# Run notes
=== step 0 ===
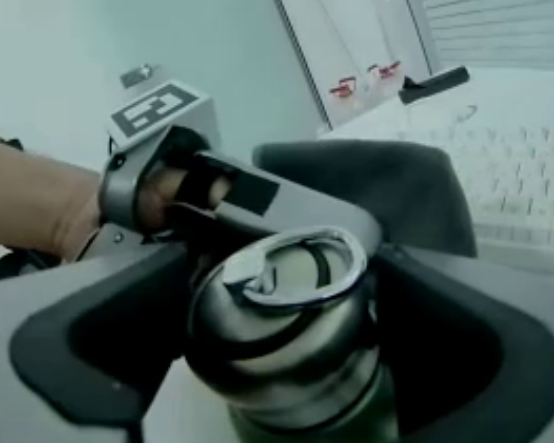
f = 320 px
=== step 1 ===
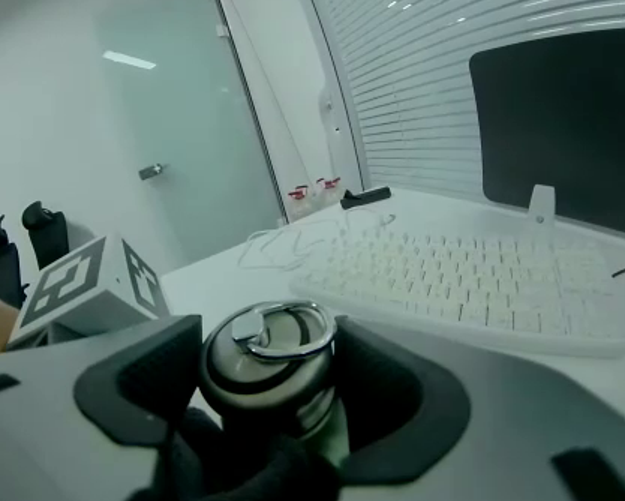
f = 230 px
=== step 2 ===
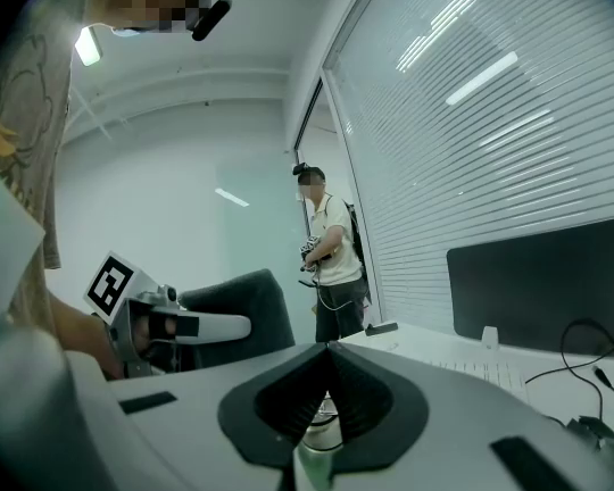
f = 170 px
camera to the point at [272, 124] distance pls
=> Estimated at 1.93 m.
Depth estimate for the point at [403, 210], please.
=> I'd estimate 0.56 m.
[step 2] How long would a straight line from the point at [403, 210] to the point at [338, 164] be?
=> They're about 2.10 m apart.
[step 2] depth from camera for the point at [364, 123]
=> Around 0.69 m.
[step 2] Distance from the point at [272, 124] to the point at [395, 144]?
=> The distance is about 1.94 m.
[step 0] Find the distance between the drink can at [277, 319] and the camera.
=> It's 0.09 m away.
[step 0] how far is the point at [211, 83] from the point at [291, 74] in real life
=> Approximately 0.42 m.
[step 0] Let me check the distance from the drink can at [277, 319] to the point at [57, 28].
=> About 1.82 m.
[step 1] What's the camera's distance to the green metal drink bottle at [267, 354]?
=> 0.09 m, roughly.
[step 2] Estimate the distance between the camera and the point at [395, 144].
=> It's 0.55 m away.
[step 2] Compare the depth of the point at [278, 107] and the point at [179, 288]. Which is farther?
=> The farther one is the point at [278, 107].
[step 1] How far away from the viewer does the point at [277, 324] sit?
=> Estimated at 0.10 m.
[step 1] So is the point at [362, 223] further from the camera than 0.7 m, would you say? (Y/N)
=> N.
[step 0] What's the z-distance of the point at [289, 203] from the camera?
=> Depth: 0.15 m.
